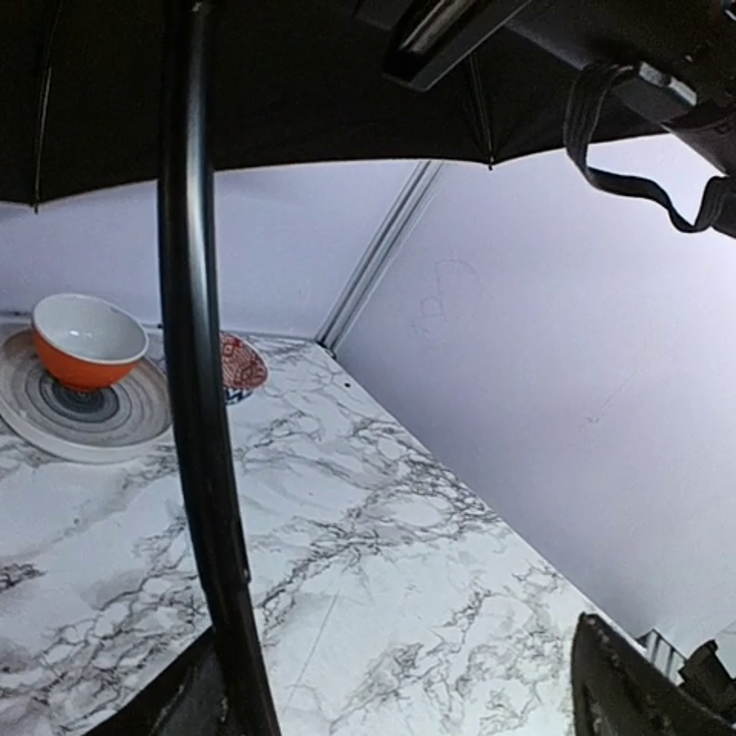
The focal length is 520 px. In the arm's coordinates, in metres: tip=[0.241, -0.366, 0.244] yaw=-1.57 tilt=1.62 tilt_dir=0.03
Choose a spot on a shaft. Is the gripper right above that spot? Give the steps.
Shaft: pixel (201, 382)
Where the gripper would land: below the picture
Error right in the picture ≈ -0.055 m
Error up in the picture ≈ -0.003 m
Picture right, in the arm's axes = (cos(yaw), sin(yaw)) = (cos(-1.57), sin(-1.57)) = (0.001, -1.000)
Picture up, in the arm's axes = (-sin(yaw), cos(yaw)) = (1.000, 0.001)
Move = error right * picture right + error up * picture up = -0.055 * (0.001, -1.000) + (-0.003) * (1.000, 0.001) = (-0.003, 0.055) m
New position = tip + move = (0.241, -0.366) + (-0.003, 0.055) = (0.238, -0.311) m
Distance to move = sqrt((-0.003)^2 + 0.055^2) = 0.055 m
Lined up (within 0.02 m)? 0.055 >= 0.02, so no
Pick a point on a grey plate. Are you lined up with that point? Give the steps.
Grey plate: pixel (71, 422)
Where the gripper would land: below the picture
Error right in the picture ≈ -0.199 m
Error up in the picture ≈ 0.273 m
Picture right, in the arm's axes = (cos(yaw), sin(yaw)) = (cos(-1.57), sin(-1.57)) = (0.001, -1.000)
Picture up, in the arm's axes = (-sin(yaw), cos(yaw)) = (1.000, 0.001)
Move = error right * picture right + error up * picture up = -0.199 * (0.001, -1.000) + 0.273 * (1.000, 0.001) = (0.273, 0.199) m
New position = tip + move = (0.241, -0.366) + (0.273, 0.199) = (0.514, -0.167) m
Distance to move = sqrt(0.273^2 + 0.199^2) = 0.338 m
Lined up (within 0.02 m)? 0.338 >= 0.02, so no
